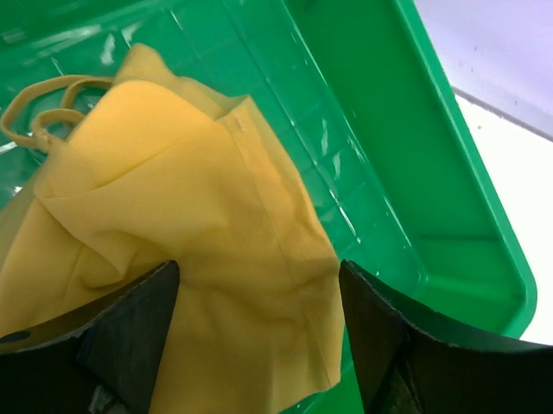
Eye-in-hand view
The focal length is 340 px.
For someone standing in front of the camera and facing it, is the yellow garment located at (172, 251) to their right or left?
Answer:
Right
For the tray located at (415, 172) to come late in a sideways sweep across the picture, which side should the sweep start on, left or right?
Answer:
Left
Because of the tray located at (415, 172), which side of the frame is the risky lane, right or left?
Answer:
Right
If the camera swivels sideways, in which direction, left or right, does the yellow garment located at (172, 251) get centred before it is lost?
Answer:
Left
